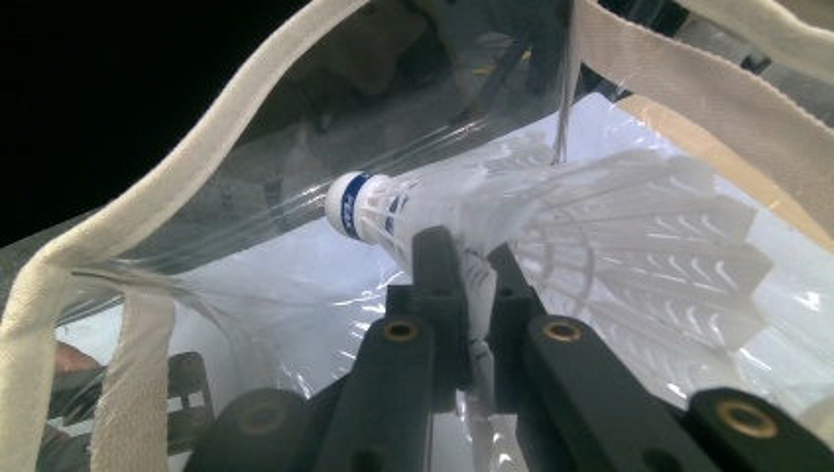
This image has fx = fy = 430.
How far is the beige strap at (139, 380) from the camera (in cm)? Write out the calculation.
Real size ≈ 1.7 cm
Endpoints: (104, 378), (165, 382)
Size in pixels = √((165 - 104)² + (382 - 378)²) = 61 px
Distance = focal length × real size / size in pixels = 430 × 1.7 / 61 = 12.0 cm
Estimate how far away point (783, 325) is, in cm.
26.8
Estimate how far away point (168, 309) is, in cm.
14.4
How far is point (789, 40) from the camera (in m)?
0.112
